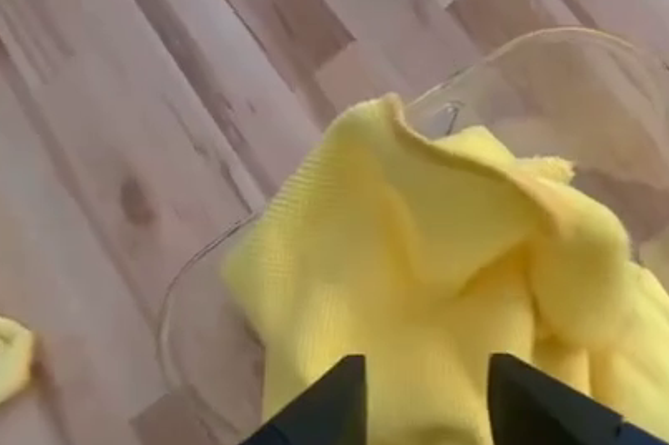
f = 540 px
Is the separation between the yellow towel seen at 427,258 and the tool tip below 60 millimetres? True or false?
true

